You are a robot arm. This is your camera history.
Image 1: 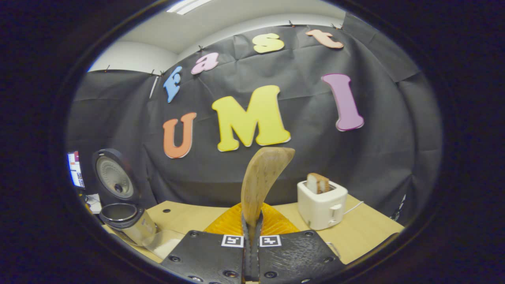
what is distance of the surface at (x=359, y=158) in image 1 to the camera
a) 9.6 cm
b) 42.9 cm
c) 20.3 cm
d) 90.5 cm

b

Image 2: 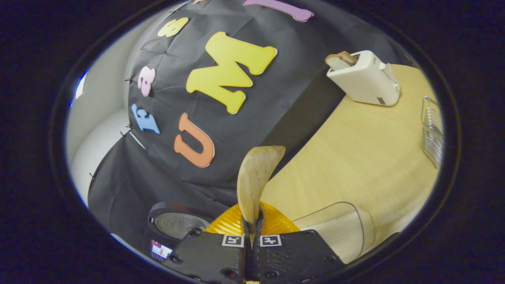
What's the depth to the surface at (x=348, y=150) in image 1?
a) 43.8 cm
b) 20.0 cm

a

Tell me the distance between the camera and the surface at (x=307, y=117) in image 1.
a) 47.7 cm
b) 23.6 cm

a

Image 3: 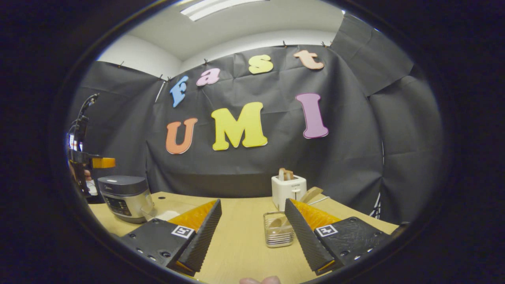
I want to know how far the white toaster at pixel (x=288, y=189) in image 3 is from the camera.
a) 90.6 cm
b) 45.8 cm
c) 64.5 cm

b

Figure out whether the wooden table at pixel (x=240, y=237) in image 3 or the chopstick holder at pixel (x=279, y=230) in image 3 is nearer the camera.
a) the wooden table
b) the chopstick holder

b

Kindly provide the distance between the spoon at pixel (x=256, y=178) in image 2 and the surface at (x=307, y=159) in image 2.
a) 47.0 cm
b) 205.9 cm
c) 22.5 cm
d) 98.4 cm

a

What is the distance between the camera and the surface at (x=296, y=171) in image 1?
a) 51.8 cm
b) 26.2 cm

a

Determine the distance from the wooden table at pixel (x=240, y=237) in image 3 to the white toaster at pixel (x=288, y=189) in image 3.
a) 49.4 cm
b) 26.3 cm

b

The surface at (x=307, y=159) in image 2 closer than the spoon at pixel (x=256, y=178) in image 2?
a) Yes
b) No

b

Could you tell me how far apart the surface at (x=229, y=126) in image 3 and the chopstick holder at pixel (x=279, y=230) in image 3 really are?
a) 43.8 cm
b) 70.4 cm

b

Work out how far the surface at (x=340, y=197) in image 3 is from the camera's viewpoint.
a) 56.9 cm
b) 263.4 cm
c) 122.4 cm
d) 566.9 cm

a

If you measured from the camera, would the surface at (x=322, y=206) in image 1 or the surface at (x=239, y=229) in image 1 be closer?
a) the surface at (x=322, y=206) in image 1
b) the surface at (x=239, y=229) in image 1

b

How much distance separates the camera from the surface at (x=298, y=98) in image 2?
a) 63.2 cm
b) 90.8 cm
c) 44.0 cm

c

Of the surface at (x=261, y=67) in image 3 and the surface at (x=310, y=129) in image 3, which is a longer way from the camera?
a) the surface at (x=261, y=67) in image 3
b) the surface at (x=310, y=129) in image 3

a

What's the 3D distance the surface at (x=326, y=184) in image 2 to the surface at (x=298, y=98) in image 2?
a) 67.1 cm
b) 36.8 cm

b

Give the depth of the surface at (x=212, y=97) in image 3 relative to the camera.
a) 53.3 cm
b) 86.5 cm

b

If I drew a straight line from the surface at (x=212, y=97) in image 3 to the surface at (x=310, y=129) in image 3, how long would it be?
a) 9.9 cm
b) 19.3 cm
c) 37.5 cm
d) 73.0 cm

d

